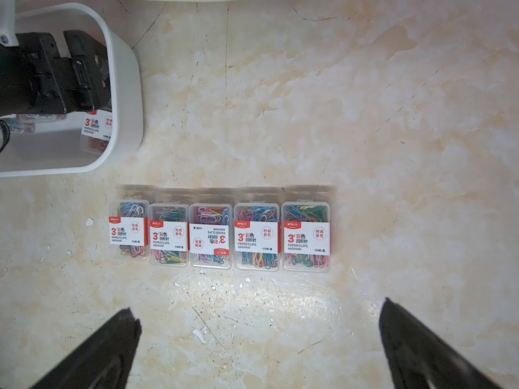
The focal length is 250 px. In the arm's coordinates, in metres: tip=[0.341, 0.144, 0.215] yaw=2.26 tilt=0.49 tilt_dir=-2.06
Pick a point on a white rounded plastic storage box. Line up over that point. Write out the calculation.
White rounded plastic storage box: at (45, 152)
Going straight down, the gripper lands at: (293, 227)
Error right in the picture ≈ -0.345 m
Error up in the picture ≈ 0.078 m
Picture right, in the arm's axes = (cos(yaw), sin(yaw)) = (cos(2.26), sin(2.26)) = (-0.636, 0.772)
Picture up, in the arm's axes = (-sin(yaw), cos(yaw)) = (-0.772, -0.636)
Move = error right × picture right + error up × picture up = -0.345 × (-0.636, 0.772) + 0.078 × (-0.772, -0.636) = (0.159, -0.316) m
Goal = tip + move = (0.341, 0.144) + (0.159, -0.316) = (0.500, -0.172) m
Length of the move = √(0.159² + (-0.316)²) = 0.354 m
Lined up before the move (within 0.02 m)? 0.354 ≥ 0.02, so no
